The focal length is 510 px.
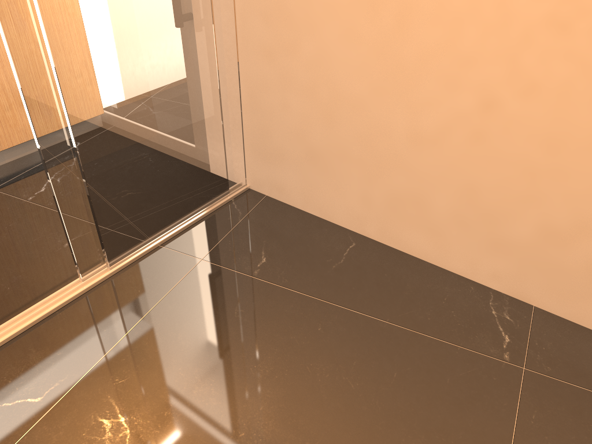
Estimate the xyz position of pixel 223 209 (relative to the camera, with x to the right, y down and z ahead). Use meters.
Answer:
(-0.36, -0.06, 2.57)

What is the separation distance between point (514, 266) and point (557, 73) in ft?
2.46

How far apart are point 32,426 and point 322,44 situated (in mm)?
1686

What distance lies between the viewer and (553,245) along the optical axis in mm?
1843

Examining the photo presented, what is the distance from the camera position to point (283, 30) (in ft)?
6.96

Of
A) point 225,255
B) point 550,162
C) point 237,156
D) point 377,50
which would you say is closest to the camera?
point 550,162

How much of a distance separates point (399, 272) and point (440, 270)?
0.18 metres

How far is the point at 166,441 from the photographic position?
1.54 m

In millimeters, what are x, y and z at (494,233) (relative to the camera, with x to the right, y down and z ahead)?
(759, 43, 1965)

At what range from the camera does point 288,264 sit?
2.22m

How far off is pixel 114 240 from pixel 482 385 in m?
1.50

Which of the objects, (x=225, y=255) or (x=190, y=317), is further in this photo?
(x=225, y=255)

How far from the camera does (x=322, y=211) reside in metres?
2.48

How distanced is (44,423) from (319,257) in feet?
3.94

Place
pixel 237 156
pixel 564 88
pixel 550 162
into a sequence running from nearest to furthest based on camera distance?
pixel 564 88 → pixel 550 162 → pixel 237 156

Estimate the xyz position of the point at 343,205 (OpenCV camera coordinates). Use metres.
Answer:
(0.22, -0.08, 2.38)

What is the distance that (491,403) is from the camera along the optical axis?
165 centimetres

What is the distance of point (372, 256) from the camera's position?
226cm

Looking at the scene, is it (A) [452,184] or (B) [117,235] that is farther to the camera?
(B) [117,235]

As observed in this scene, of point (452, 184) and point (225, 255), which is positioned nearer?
point (452, 184)

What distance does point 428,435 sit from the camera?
156 centimetres

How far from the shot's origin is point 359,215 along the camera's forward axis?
2.34m

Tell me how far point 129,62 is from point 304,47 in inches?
27.3
